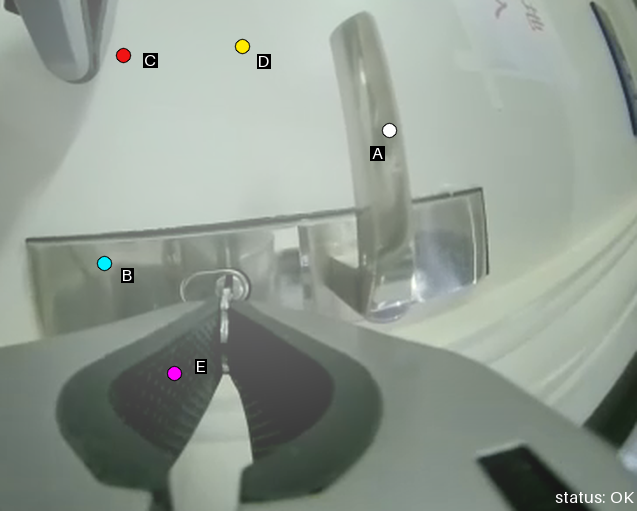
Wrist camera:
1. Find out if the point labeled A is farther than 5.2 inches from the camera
no
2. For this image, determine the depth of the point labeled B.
5 inches
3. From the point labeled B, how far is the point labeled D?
7 inches
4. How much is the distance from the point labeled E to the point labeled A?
4 inches
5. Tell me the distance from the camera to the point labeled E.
2 inches
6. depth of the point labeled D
5 inches
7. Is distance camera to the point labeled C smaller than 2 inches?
no
